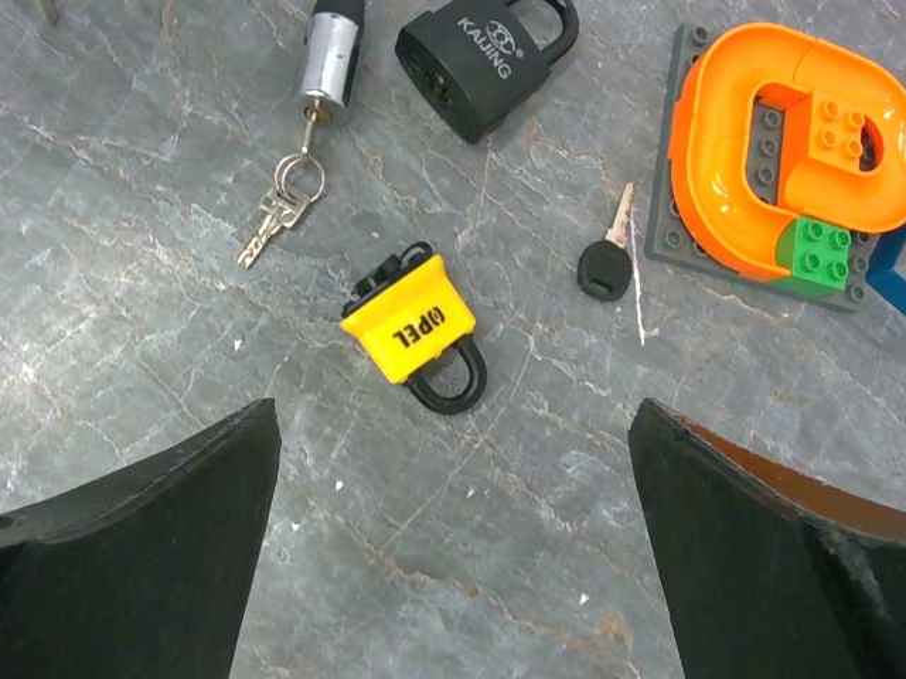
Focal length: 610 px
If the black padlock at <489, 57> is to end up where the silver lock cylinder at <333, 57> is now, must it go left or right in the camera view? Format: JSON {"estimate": "left"}
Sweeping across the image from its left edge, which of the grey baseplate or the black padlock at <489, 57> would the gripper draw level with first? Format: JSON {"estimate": "the black padlock"}
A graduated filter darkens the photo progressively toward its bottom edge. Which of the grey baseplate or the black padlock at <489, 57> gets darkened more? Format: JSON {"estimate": "the grey baseplate"}
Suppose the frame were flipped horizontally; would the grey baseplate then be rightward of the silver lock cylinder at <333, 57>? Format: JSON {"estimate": "no"}
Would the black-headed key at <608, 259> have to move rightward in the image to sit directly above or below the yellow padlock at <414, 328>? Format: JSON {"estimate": "no"}
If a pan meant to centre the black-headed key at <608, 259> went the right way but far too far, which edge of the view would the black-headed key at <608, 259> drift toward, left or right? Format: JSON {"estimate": "left"}
